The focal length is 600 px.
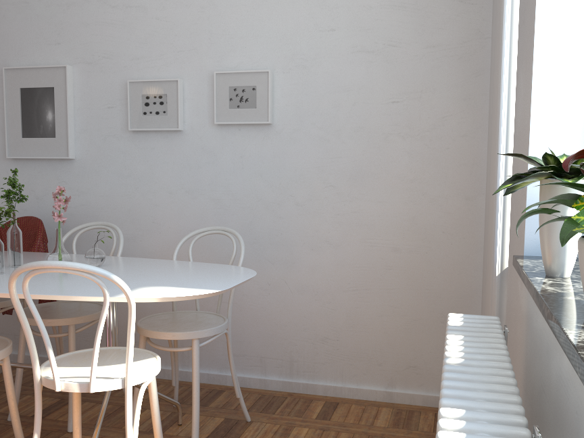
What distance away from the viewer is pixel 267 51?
316 cm

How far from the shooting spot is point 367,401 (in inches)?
122

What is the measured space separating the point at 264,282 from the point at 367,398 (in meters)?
0.82

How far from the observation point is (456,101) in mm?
2917

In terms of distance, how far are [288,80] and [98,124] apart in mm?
1144

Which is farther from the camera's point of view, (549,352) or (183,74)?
(183,74)

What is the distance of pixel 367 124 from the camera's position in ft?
9.98

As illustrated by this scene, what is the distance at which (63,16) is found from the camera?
347 cm

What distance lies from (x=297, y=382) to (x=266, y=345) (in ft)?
0.85

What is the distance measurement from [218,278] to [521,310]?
111cm

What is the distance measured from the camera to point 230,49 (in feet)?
10.5

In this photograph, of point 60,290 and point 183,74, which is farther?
point 183,74

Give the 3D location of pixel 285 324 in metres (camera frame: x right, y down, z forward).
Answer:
(-0.03, 0.57, 3.23)

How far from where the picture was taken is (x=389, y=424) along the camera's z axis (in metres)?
2.82

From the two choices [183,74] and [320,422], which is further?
[183,74]

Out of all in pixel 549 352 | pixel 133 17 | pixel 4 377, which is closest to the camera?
pixel 549 352

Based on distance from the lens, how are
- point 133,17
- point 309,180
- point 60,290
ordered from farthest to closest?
point 133,17
point 309,180
point 60,290

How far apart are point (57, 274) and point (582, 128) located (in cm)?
196

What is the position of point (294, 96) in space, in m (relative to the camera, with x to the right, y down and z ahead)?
(0.01, -0.64, 3.13)

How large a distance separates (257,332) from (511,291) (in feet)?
4.96

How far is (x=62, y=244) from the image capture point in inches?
101

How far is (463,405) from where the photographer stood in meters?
1.04

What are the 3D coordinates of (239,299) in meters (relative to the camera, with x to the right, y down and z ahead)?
(-0.29, 0.44, 3.30)
